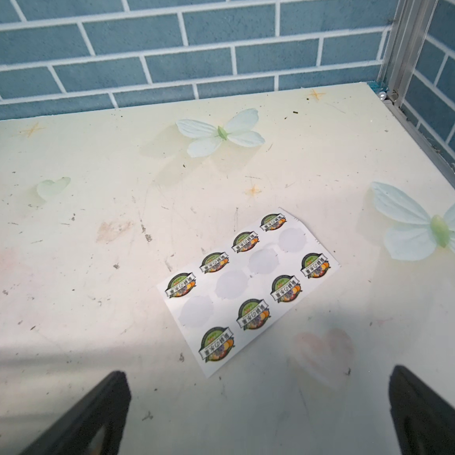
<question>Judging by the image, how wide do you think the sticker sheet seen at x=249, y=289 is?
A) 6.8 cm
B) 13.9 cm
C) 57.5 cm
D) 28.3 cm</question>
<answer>A</answer>
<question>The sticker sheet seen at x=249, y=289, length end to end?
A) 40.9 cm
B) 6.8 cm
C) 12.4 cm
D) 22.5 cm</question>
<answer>C</answer>
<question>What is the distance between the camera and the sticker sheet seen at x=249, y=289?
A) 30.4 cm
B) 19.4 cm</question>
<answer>B</answer>
